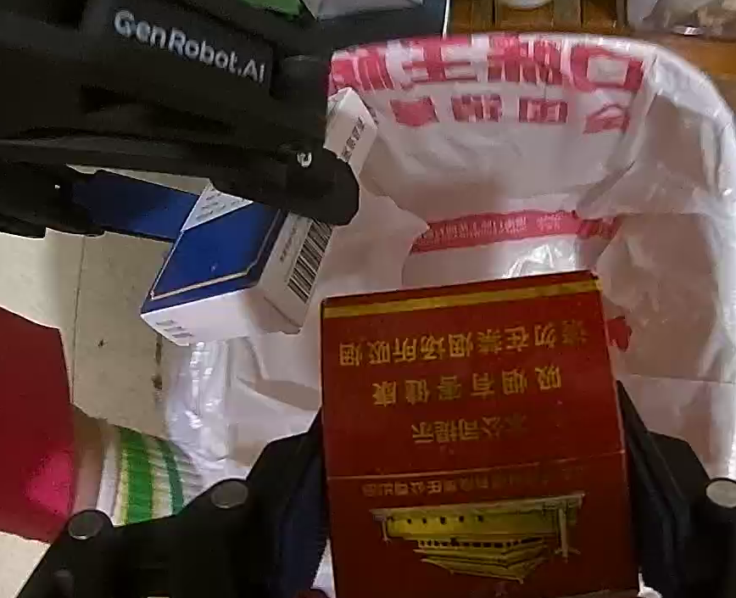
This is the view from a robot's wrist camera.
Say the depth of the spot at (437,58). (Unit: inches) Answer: about 7.9 inches
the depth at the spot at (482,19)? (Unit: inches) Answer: about 9.7 inches
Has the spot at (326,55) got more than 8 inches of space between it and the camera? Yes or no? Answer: no
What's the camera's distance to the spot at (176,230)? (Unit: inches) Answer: about 6.8 inches
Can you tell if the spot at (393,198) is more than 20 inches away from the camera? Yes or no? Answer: no
